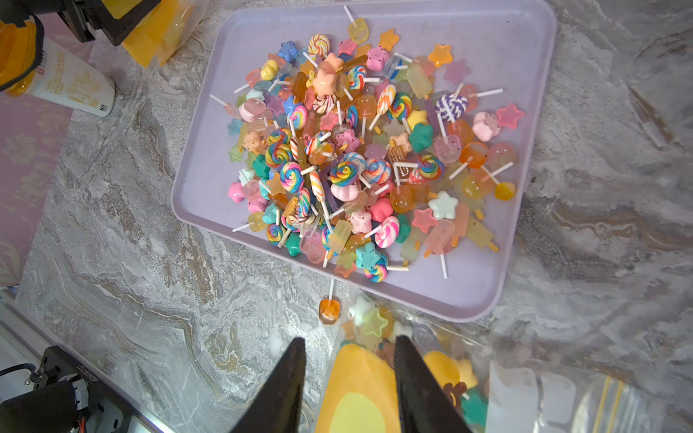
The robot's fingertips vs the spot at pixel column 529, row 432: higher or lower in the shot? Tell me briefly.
The robot's fingertips are higher in the shot.

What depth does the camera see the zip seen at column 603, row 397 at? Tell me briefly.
That's 17.2 cm.

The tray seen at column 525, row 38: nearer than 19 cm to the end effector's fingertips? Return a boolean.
False

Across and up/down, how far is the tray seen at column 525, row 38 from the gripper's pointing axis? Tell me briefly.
Shift 15.6 cm right and 12.1 cm up.

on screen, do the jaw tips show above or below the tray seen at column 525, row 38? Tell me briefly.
The jaw tips appear below the tray seen at column 525, row 38 in the picture.

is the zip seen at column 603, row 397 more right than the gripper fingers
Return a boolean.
True

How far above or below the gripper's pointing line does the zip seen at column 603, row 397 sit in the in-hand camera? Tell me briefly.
Offset is 9.9 cm down.

